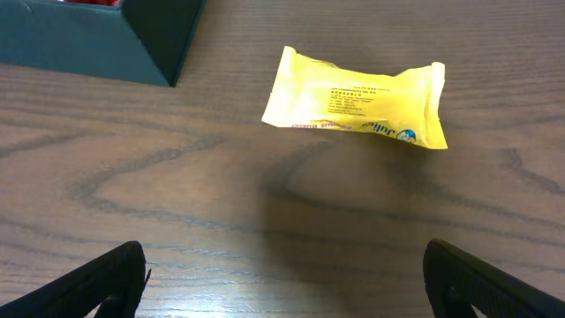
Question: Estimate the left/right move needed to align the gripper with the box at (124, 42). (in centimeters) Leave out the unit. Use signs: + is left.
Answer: 10.1

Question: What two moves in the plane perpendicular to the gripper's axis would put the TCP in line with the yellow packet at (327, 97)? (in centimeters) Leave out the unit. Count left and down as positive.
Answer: (-3.2, -2.6)

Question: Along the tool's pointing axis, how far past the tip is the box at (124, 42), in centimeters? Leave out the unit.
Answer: 12.6

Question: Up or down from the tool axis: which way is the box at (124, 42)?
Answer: up

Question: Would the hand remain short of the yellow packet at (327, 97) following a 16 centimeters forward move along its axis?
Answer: no

